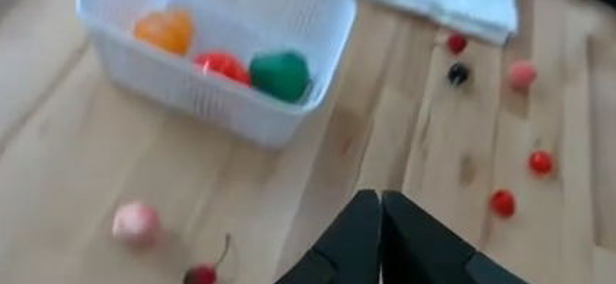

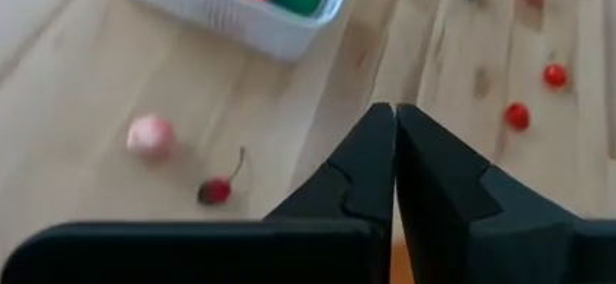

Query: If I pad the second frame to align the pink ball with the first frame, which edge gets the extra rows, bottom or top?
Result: Top.
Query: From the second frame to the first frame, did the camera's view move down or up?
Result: Up.
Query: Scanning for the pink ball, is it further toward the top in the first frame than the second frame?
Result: No.
